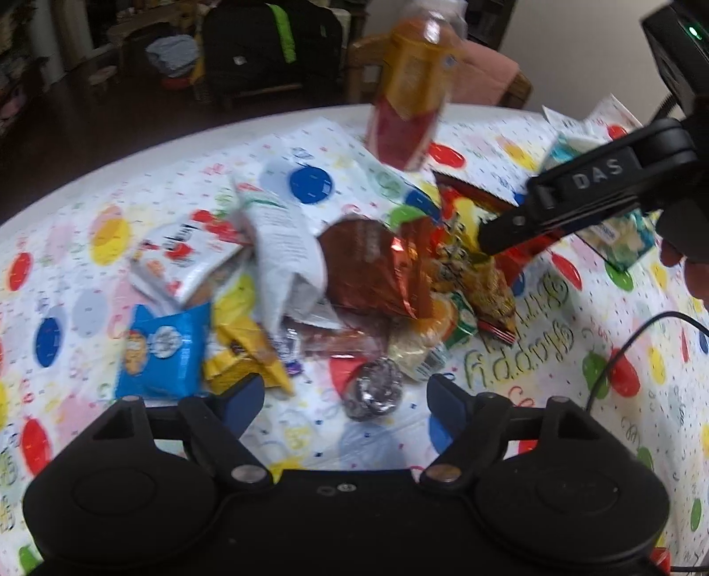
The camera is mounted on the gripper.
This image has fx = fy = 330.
Please tell me whether the spot at 415,166 or the spot at 580,120 is farther from the camera.
Answer: the spot at 580,120
Distance from the spot at 269,277 to the spot at 420,505?
Answer: ~14.7 centimetres
What depth would a depth sensor at the camera report for the spot at 269,277?
Answer: ~17.8 centimetres
Please give distance of the spot at 253,93 from the spot at 580,120.
Answer: ~153.0 centimetres
The spot at 419,284 and the spot at 415,166: distance?
Answer: ~17.7 centimetres
What's the depth to the spot at 419,284?
Answer: ~19.2 centimetres
